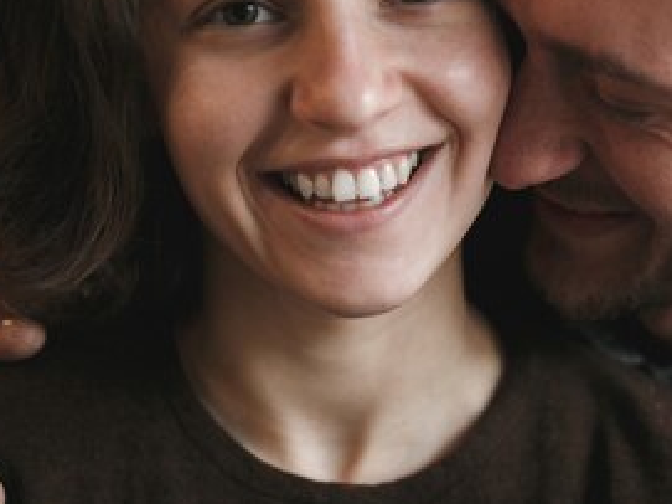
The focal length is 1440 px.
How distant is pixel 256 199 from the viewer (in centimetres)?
112

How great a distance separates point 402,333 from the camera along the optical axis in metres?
1.23

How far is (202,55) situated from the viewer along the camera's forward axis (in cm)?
109

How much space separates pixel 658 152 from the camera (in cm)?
120

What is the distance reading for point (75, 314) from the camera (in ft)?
4.24

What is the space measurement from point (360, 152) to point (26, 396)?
1.25 feet

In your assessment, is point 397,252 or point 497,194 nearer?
point 397,252

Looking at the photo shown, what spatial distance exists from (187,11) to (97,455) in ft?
1.22

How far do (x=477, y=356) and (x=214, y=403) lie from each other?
230mm

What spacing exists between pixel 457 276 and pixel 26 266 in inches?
14.6

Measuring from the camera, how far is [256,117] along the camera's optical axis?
108 cm

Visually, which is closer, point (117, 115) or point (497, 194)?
point (117, 115)

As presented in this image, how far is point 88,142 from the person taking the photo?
1.21 metres

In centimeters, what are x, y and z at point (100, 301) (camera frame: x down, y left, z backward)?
(4, 21, -130)

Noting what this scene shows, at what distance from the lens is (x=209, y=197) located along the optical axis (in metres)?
1.12

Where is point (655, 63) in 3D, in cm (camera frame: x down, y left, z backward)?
(-15, -25, -113)

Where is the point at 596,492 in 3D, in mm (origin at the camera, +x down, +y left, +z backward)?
(197, -214, -1186)

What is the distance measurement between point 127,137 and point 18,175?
0.14 meters

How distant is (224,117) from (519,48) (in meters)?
0.27

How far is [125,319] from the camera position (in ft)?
4.33
